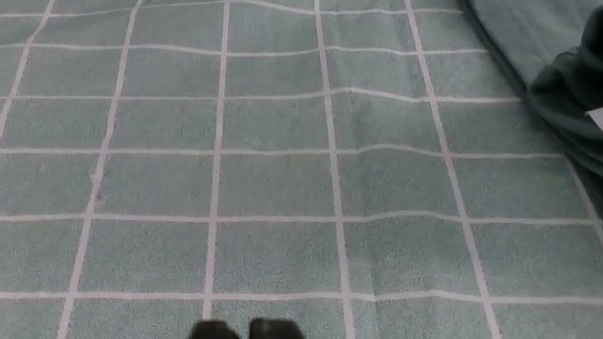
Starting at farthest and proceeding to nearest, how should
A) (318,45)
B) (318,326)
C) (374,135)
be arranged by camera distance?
(318,45), (374,135), (318,326)

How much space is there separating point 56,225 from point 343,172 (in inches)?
4.51

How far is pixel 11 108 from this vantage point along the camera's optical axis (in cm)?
38.2

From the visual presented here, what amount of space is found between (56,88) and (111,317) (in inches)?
5.65

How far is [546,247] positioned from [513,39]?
0.442 feet

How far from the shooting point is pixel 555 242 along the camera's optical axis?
32.6 cm

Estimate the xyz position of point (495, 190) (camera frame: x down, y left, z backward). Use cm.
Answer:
(0.8, -7.5, -34.8)

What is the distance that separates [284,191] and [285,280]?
4.8 cm

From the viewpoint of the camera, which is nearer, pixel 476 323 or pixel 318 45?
pixel 476 323

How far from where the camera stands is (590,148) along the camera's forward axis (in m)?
0.337

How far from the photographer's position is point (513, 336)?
292 millimetres

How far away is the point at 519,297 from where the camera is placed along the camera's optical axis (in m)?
0.305

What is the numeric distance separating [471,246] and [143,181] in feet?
0.421

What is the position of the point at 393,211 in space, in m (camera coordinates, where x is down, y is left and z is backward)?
(0.016, -0.035, -0.336)

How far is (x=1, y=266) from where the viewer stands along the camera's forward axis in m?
0.307

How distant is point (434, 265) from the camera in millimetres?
314

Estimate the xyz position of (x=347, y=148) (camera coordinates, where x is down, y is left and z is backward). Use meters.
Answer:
(-0.009, -0.019, -0.366)

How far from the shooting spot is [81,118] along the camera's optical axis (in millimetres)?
378

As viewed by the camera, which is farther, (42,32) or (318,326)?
(42,32)

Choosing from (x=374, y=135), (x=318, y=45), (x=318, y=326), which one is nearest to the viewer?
(x=318, y=326)

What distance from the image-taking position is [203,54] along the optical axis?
1.375ft

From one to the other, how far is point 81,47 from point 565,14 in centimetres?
23.9
